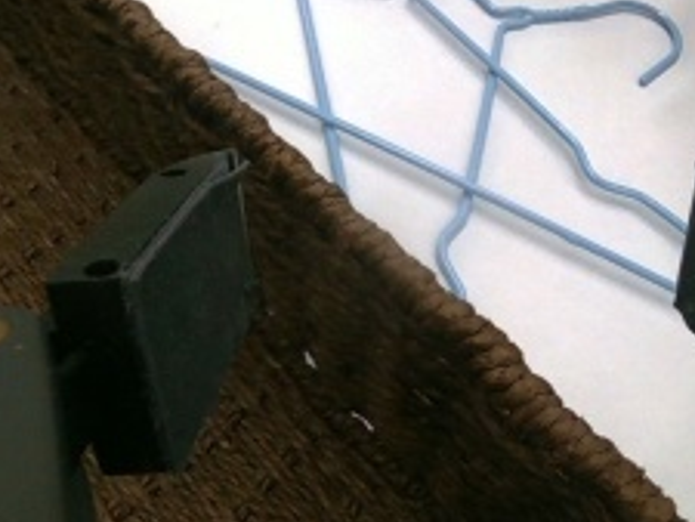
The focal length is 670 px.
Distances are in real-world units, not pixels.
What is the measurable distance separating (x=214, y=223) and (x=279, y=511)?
14.6 centimetres

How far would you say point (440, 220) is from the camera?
0.930 feet

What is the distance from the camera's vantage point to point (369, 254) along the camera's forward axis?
13.7cm

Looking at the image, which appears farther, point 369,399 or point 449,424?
point 369,399

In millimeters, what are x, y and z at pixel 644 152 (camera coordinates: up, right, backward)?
(52, 142, -306)

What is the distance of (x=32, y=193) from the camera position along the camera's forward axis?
0.28 m

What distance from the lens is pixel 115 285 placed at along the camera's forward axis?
0.08 meters

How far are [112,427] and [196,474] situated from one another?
15.1cm

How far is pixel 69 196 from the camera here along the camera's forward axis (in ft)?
0.92

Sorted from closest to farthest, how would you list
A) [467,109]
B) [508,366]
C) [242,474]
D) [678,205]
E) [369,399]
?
[508,366], [369,399], [242,474], [678,205], [467,109]

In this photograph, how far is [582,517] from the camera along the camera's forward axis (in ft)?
0.41

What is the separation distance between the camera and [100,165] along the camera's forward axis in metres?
0.29

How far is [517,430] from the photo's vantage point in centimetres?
12.4

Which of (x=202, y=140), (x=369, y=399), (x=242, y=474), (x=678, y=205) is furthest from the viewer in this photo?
(x=678, y=205)

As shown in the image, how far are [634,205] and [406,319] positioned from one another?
0.20 m

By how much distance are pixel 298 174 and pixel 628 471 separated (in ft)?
0.29

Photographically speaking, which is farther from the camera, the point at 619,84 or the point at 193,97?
the point at 619,84

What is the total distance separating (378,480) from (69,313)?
166 millimetres

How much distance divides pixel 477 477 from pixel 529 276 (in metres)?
0.13

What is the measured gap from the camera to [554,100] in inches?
12.67

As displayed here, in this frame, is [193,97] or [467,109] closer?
[193,97]

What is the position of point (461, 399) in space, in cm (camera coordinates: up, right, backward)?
(-3.0, 2.5, -14.2)

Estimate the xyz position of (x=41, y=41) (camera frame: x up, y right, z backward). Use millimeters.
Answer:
(82, -112, -264)
